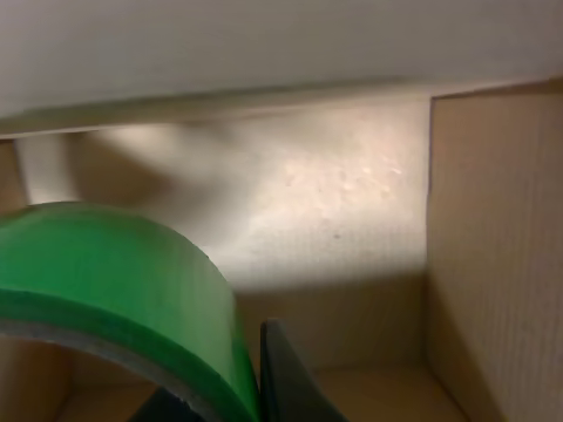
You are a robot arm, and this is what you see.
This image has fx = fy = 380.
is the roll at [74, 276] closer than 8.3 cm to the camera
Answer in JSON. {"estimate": true}
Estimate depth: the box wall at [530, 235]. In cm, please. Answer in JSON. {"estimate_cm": 11.9}
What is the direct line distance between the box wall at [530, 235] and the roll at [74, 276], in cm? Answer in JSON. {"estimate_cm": 12.3}
